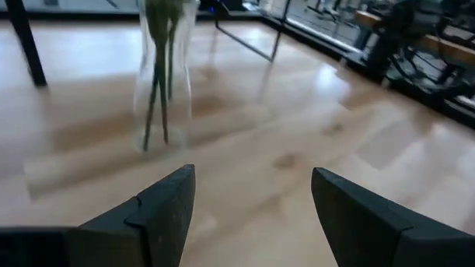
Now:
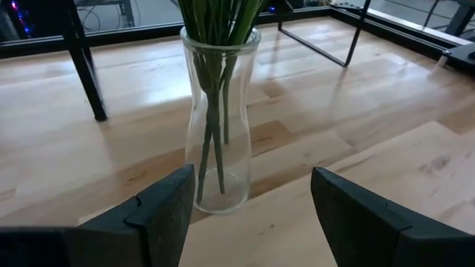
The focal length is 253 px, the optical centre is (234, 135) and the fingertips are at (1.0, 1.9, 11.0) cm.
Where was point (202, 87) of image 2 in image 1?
[151, 35]
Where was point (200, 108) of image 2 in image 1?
[147, 57]
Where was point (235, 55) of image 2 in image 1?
[181, 4]
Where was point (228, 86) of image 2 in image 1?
[174, 39]
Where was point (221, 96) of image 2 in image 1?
[168, 48]
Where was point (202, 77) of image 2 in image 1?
[152, 26]
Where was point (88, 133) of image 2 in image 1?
[25, 97]
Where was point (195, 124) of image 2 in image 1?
[143, 76]
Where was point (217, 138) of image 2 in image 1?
[163, 91]
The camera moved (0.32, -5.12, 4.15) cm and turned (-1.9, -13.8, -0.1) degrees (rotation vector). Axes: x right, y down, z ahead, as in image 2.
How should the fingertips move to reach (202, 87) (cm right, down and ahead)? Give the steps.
Same point in image 1: (151, 35)
Lens distortion: small
With the camera's turn undone = (151, 35) rotated by (1.9, 13.8, 0.1) degrees = (214, 30)
Disparity in y = 30 - 87 = -57 px
Pixels from centre = 30 - 135 = -105 px
Depth = (focal length × move down - pixels from centre × move ahead) / disparity = (253 × (-5.12) - (-105) × 4.15) / (-57) = (-1295.36 - (-435.75)) / (-57) = -859.61 / (-57) = 15.1 cm
Right of the camera = (x - centre x) × depth / focal length = (202 - 234) × 15.1 / 253 = -1.9 cm
Down from the camera = (y - centre y) × depth / focal length = (87 - 135) × 15.1 / 253 = -2.9 cm
From the fingertips = (right, down, depth) - fingertips = (-1.9, -2.9, 15.1) - (1.0, 1.9, 11.0) = (-2.9, -4.8, 4.1) cm
Between the fingers? no
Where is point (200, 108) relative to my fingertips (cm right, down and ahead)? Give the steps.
Same point in image 1: (147, 57)
Lens distortion: small
With the camera's turn undone = (147, 57) rotated by (1.9, 13.8, 0.1) degrees = (211, 52)
Disparity in y = 52 - 108 = -56 px
Pixels from centre = 52 - 135 = -83 px
Depth = (focal length × move down - pixels from centre × move ahead) / disparity = (253 × (-5.12) - (-83) × 4.15) / (-56) = (-1295.36 - (-344.45)) / (-56) = -950.91 / (-56) = 17.0 cm
Right of the camera = (x - centre x) × depth / focal length = (200 - 234) × 17.0 / 253 = -2.3 cm
Down from the camera = (y - centre y) × depth / focal length = (108 - 135) × 17.0 / 253 = -1.8 cm
From the fingertips = (right, down, depth) - fingertips = (-2.3, -1.8, 17.0) - (1.0, 1.9, 11.0) = (-3.3, -3.7, 6.0) cm
Between the fingers? no
